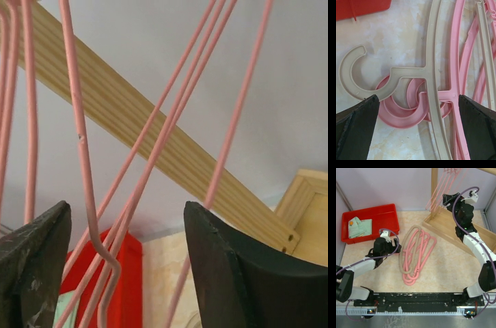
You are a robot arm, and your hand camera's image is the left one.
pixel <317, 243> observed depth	17.6 in
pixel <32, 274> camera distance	3.3 in
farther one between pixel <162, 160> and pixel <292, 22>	pixel <292, 22>
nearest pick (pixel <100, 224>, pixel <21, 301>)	pixel <21, 301>
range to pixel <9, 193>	27.5 in
